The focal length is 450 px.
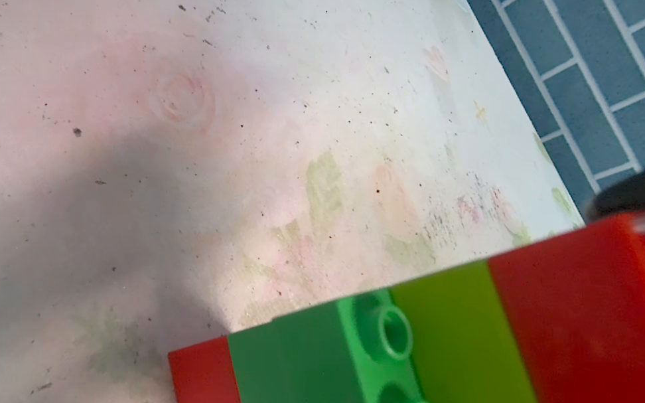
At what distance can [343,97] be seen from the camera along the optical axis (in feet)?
0.968

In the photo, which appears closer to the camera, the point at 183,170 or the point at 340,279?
the point at 183,170

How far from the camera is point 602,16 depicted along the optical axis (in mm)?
568

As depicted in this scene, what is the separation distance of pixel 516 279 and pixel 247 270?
0.124 metres

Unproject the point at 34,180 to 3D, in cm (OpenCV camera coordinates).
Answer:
(-9.9, -0.7, 13.6)

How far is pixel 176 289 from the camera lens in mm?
163

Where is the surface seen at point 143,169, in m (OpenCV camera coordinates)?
(-0.073, -0.012, 0.169)

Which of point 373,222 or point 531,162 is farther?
point 531,162

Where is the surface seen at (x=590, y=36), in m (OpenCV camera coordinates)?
(0.281, -0.166, 0.578)

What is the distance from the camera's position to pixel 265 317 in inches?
7.50

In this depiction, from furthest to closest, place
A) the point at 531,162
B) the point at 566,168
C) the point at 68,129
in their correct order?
the point at 566,168, the point at 531,162, the point at 68,129

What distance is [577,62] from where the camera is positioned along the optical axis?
1.943 feet

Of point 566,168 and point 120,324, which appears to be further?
point 566,168

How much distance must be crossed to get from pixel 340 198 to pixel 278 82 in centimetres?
6.9

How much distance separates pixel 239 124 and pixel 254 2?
8.4cm

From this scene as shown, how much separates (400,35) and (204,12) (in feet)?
0.662

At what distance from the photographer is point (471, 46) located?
50.1 centimetres

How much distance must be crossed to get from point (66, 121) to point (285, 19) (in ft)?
0.535

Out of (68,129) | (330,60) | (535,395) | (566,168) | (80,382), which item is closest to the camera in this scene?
(535,395)

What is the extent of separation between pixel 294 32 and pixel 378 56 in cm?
8.9

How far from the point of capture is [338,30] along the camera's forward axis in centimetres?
31.8

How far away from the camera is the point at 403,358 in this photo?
0.305 feet

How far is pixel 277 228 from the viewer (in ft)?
0.701
